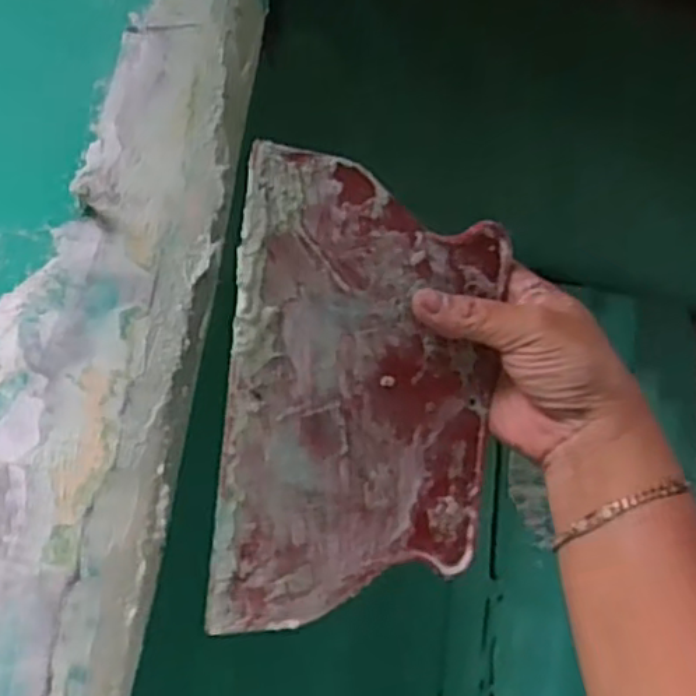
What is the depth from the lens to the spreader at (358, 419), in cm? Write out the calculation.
Opposite edges: (340, 156), (283, 630)
Actual span across the view ≈ 22.8 cm
Apparent span = √((340 − 283)² + (630 − 156)²) = 477 px
Focal length ≈ 840 px
Depth = focal length × actual span ÷ apparent span = 840 × 22.8 ÷ 477 = 40.2 cm
